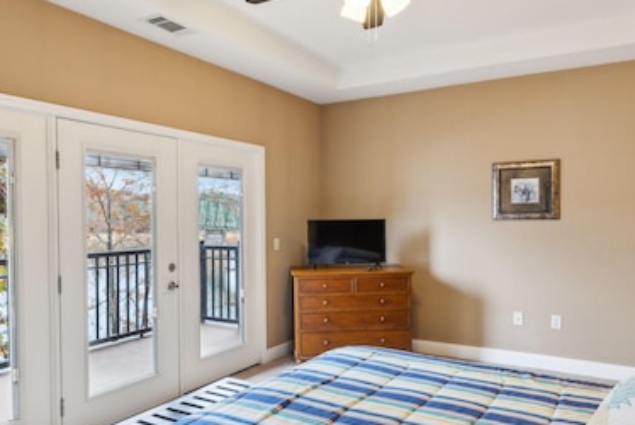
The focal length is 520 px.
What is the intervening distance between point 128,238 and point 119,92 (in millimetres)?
962

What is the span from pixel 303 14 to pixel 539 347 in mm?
3372

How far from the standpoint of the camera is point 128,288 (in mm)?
3508

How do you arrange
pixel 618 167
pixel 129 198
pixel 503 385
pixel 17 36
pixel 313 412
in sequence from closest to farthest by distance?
1. pixel 313 412
2. pixel 503 385
3. pixel 17 36
4. pixel 129 198
5. pixel 618 167

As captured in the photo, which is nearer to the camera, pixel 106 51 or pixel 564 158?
pixel 106 51

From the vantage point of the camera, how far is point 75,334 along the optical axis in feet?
10.1

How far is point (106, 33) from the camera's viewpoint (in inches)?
133

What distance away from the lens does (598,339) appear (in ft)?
14.1

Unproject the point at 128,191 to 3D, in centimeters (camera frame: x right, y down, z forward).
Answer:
(-129, -13, 350)

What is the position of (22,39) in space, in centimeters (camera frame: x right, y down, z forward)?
(-162, -94, 290)

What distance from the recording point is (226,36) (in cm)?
369

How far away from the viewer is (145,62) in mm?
3645

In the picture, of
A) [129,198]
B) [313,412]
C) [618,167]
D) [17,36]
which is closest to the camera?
[313,412]

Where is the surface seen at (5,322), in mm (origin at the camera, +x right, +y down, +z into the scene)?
(-1724, 608, 2743)

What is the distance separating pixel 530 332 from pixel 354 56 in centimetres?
289

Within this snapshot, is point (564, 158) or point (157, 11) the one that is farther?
point (564, 158)

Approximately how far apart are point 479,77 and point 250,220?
7.78 feet

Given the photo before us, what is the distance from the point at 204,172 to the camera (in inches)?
163

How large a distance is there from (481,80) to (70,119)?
3.47m

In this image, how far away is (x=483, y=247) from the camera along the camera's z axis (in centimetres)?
478

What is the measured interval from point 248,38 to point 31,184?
1.88 meters

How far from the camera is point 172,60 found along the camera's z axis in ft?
12.7

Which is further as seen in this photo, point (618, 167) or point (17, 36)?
point (618, 167)
